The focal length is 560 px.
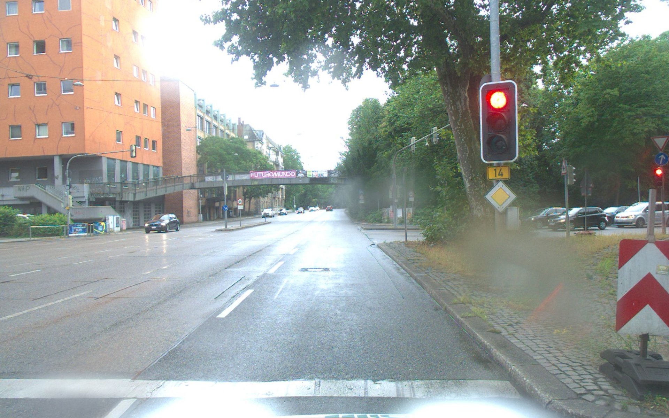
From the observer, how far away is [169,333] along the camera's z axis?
6974mm

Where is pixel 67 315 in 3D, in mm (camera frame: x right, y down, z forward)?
(-4076, 1556, 8400)

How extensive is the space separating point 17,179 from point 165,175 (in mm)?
20572

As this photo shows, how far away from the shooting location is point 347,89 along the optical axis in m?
28.0

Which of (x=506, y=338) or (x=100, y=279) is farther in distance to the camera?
(x=100, y=279)

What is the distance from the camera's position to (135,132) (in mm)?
65162

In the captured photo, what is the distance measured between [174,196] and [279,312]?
2860 inches

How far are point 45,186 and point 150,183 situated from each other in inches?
496

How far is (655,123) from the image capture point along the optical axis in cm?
5492

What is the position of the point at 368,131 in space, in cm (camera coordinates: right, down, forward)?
(362, -895, 7157)

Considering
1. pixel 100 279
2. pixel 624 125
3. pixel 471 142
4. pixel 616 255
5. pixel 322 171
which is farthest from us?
pixel 322 171

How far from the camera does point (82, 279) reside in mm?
12825

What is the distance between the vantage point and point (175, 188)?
2672 inches

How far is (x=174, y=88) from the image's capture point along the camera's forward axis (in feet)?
255

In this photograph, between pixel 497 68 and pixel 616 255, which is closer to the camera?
pixel 497 68

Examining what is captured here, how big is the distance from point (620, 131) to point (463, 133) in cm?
3893

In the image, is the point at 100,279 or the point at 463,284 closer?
the point at 463,284

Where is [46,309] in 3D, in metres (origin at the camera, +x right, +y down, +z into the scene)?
(-4.68, 1.59, 8.98)

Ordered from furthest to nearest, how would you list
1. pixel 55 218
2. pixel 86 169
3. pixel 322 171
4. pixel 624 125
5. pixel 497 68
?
pixel 322 171
pixel 86 169
pixel 624 125
pixel 55 218
pixel 497 68

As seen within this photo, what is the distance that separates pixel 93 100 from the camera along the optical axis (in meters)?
56.8

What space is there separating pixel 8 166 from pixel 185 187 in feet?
63.2

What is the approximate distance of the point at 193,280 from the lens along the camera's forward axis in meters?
12.5

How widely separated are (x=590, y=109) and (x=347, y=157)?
94.5ft
